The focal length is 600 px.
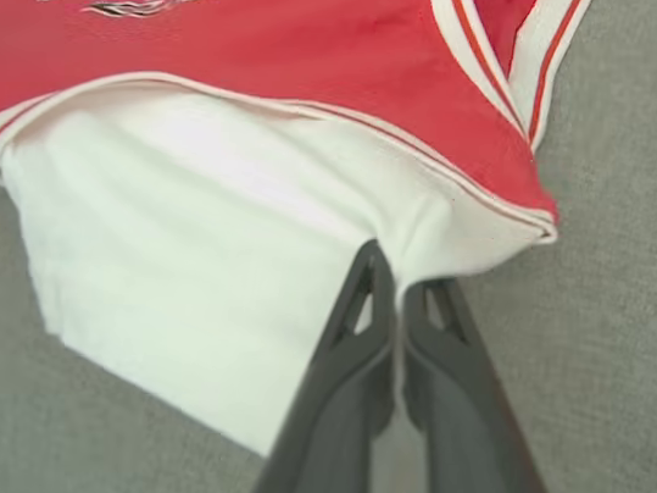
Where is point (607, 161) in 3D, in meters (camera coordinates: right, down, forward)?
(0.114, -0.034, 0.235)

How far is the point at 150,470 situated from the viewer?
0.273m

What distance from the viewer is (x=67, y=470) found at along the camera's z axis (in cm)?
29.1

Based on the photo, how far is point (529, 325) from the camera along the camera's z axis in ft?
0.745

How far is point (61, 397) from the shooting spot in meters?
0.299

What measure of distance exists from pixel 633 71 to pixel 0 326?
0.330 m

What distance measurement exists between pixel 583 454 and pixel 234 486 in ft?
0.451

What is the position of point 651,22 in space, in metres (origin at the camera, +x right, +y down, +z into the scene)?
(0.142, -0.098, 0.249)

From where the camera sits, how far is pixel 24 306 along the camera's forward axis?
32.1cm

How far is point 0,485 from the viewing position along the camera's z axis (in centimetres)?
30.6

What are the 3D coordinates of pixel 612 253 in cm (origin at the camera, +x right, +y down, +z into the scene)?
(10.9, 0.3, 22.3)

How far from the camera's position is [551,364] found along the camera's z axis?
0.724 ft

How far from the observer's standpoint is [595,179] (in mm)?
234

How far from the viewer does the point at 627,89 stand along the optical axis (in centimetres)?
24.2
